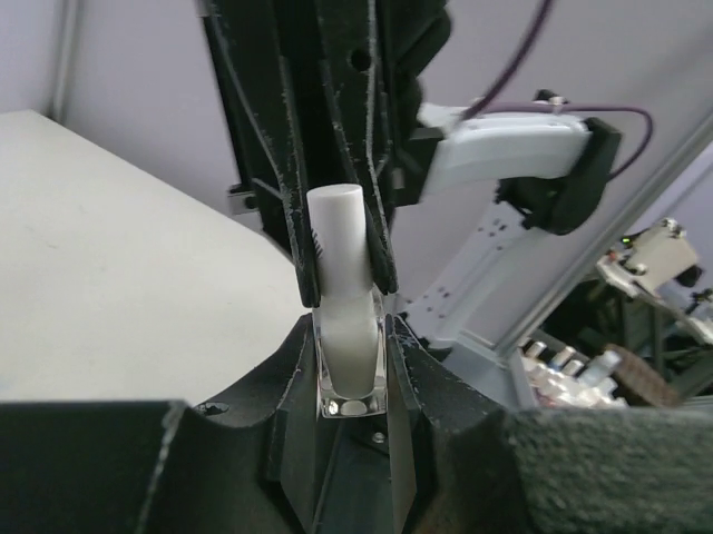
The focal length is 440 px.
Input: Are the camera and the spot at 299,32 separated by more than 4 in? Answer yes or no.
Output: Yes.
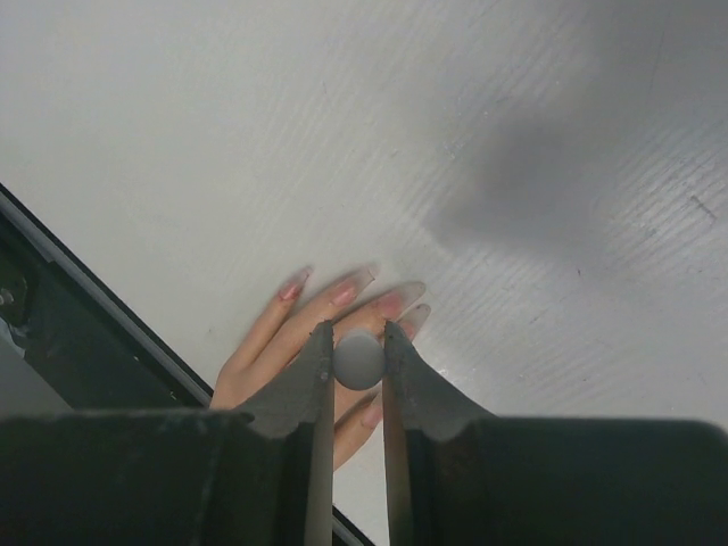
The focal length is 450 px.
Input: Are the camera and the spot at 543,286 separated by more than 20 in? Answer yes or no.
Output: No.
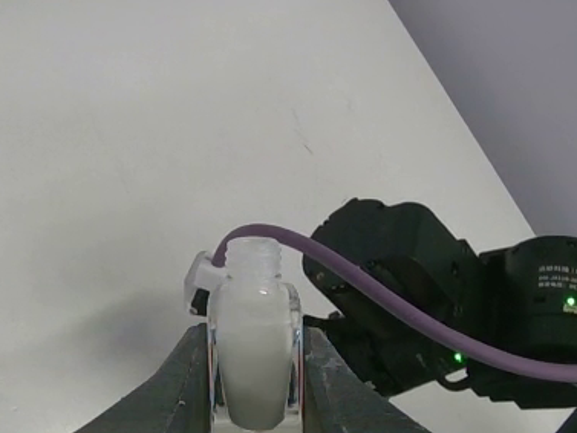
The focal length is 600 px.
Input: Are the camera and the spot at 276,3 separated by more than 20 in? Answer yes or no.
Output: Yes.
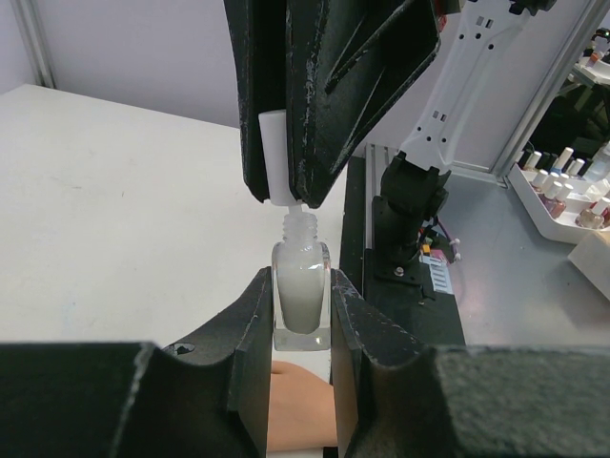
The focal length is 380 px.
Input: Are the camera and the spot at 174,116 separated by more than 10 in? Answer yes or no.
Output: Yes.
